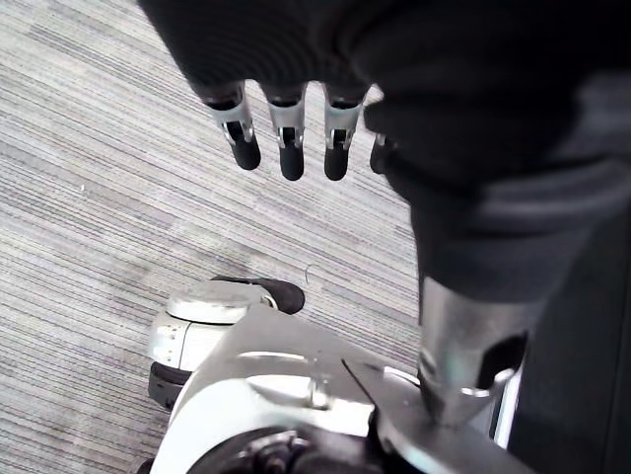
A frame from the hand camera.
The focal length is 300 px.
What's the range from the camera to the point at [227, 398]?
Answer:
I'd say 4.4 inches.
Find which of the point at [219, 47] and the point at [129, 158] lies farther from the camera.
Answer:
The point at [129, 158] is further away.
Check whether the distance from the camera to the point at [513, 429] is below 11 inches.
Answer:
nope
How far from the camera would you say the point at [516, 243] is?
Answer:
About 2.4 inches.
